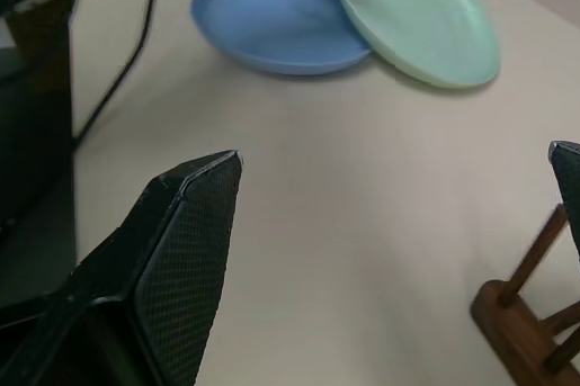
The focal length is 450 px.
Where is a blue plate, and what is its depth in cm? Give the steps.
Position in the image: (240, 27)
Edge pixels: (192, 8), (365, 40)
Size in pixels = sqrt((365 - 192)**2 + (40 - 8)**2) = 176 px
Physical size ~ 16.7 cm
Distance from the camera = focal length * physical size / size in pixels = 450 * 16.7 / 176 = 42.7 cm
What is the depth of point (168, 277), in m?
0.063
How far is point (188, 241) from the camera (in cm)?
7.1
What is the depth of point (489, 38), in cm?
47.4
